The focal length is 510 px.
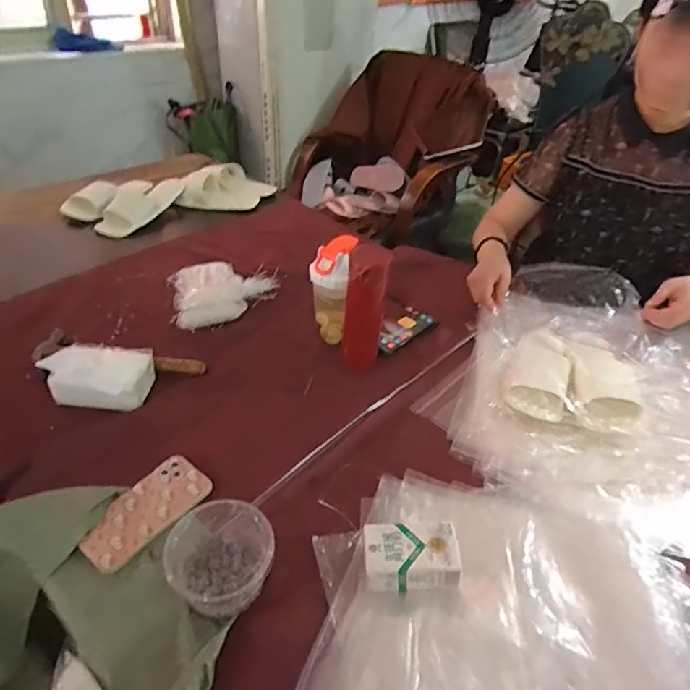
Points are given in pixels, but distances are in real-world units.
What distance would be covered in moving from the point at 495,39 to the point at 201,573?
6.624 ft

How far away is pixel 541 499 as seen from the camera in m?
0.661

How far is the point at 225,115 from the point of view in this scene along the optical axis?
190.6cm

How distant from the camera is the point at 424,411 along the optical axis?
2.652 ft

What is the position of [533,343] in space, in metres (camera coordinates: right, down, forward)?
(0.331, -0.003, 0.894)

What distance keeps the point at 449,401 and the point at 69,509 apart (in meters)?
0.559

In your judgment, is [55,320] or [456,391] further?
[55,320]

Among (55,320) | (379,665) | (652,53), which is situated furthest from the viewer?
(55,320)

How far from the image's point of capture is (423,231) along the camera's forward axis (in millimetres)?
2037

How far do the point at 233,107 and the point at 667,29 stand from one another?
1.514 m

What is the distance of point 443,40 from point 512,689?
109.52 inches

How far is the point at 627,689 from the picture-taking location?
1.607 feet

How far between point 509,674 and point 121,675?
394 mm

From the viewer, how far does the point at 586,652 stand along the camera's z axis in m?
0.514

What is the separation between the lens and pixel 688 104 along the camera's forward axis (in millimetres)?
910

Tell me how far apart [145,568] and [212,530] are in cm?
9.5

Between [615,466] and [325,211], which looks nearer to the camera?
[615,466]

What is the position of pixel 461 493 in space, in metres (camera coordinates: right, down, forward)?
(0.155, 0.198, 0.678)

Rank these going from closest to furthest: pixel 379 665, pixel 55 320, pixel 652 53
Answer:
pixel 379 665, pixel 652 53, pixel 55 320

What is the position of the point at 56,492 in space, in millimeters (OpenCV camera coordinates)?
(-365, 187, 643)

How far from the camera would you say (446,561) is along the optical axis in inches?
22.37

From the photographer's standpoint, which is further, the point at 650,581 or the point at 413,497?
the point at 413,497

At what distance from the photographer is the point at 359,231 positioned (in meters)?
1.738
